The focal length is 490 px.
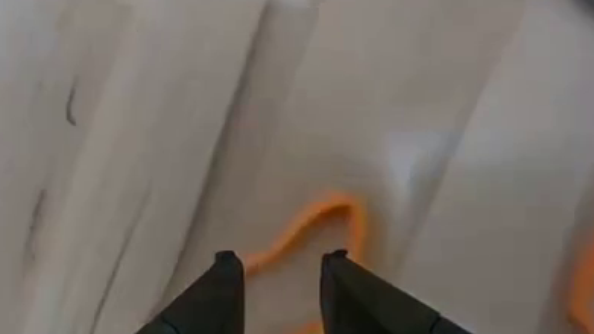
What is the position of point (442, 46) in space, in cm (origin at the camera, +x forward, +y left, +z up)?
(12.3, -3.4, 2.9)

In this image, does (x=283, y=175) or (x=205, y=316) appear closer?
(x=205, y=316)

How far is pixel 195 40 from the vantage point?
0.12m

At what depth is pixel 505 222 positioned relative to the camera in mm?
128

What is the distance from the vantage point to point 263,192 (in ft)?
0.41

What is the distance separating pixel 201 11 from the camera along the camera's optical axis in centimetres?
12.0

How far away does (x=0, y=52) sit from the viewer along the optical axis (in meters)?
0.12

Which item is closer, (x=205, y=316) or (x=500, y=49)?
(x=205, y=316)

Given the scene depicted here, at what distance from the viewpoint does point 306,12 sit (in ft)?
0.40

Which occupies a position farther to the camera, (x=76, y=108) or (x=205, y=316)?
(x=76, y=108)

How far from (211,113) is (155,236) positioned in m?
0.04

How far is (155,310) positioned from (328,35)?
3.28 inches

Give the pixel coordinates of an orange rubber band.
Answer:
[309,240]

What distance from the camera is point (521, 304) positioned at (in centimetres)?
13.0

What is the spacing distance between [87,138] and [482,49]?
0.10 metres

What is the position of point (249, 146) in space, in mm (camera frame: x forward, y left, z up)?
(123, 12, 5)

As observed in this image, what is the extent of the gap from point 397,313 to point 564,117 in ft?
0.25

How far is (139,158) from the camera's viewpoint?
12.2 centimetres
